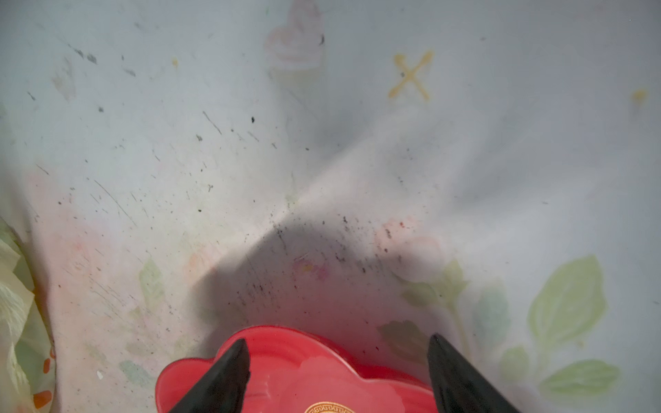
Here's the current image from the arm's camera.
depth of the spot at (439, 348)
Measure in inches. 3.3 inches
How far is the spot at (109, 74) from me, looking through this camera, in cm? 16.9 centimetres
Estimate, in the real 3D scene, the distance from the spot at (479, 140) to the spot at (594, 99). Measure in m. 0.047 metres
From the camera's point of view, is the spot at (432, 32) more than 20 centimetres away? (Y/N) N
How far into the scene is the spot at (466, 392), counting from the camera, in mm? 66 millimetres
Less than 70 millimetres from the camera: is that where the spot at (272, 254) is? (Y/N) N
